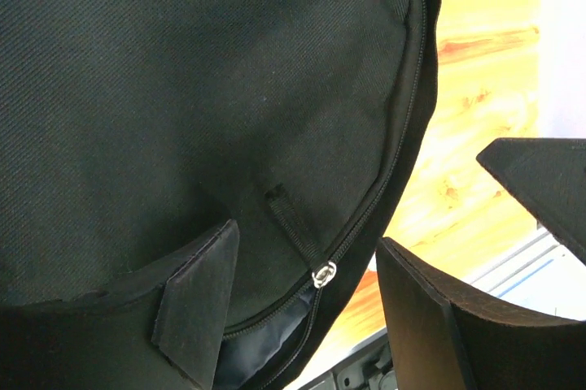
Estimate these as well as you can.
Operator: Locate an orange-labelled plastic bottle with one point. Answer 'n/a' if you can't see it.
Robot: n/a
